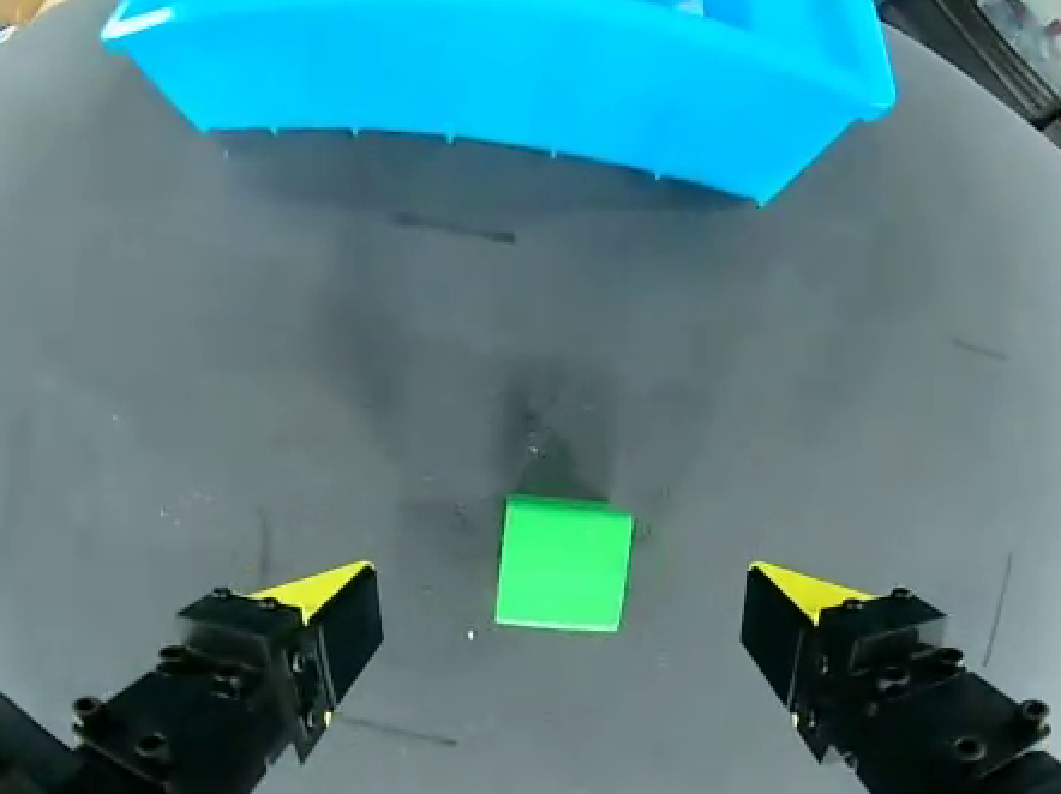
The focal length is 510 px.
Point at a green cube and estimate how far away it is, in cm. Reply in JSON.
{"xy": [567, 562], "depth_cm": 10.8}
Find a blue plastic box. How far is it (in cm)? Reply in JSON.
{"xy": [517, 85], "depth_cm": 11.6}
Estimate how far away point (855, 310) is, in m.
0.15
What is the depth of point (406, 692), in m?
0.13
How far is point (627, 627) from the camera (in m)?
0.14
